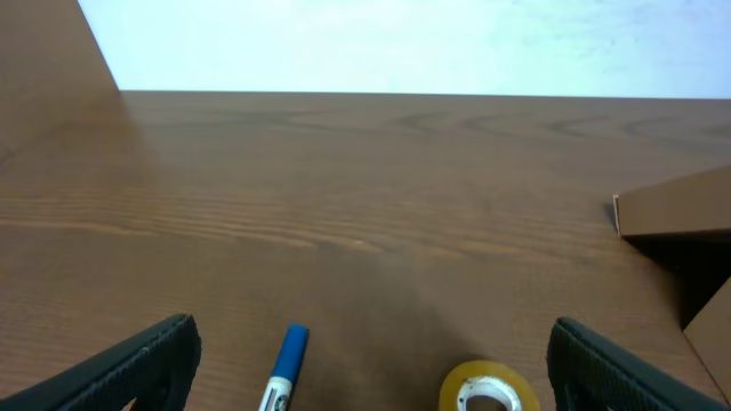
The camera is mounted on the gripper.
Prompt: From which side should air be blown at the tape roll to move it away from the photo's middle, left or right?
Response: left

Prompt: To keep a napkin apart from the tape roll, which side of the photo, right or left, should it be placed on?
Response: left

